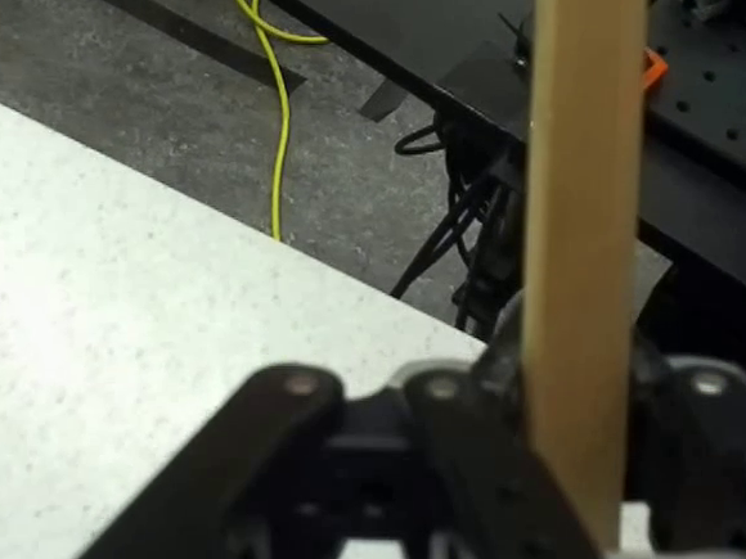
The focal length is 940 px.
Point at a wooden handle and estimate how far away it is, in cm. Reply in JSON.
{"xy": [589, 81], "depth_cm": 13.4}
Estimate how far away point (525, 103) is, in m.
0.445
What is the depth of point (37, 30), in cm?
152.8
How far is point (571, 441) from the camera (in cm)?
13.9
